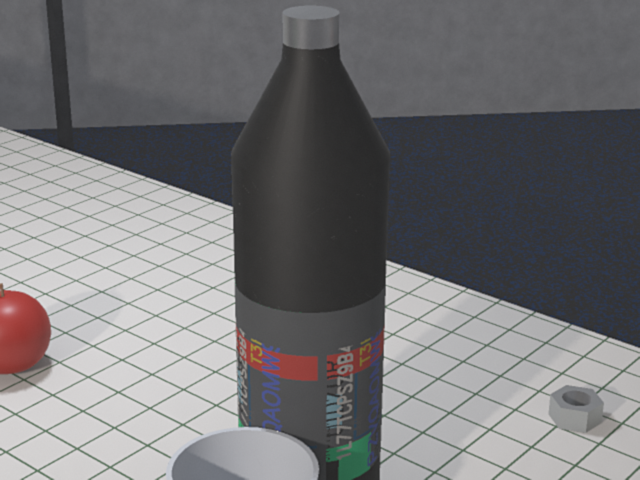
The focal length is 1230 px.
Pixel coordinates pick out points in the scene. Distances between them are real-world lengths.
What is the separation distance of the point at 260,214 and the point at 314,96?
0.228 feet

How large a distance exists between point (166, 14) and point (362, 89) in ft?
2.392

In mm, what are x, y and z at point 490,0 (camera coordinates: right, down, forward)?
(589, -827, 4234)

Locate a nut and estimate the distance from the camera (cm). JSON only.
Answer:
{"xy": [576, 408], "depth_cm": 84.2}

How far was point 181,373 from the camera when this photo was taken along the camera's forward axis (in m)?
0.915

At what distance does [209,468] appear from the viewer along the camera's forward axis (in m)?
0.704

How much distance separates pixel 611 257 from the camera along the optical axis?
329.8cm

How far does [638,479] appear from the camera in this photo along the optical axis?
796mm

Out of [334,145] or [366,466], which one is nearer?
[334,145]

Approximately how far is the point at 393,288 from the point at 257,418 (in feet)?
1.156

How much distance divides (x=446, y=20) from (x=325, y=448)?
12.039 ft

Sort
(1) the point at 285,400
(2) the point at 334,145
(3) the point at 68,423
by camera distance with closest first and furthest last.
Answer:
(2) the point at 334,145, (1) the point at 285,400, (3) the point at 68,423

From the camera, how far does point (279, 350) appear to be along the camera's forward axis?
68.5cm

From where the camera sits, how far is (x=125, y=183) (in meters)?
1.263

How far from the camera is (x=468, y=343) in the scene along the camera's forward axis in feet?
3.147

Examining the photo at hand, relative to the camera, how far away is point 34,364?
910 mm

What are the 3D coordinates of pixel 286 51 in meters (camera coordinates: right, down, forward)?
(-0.018, -0.100, 0.648)
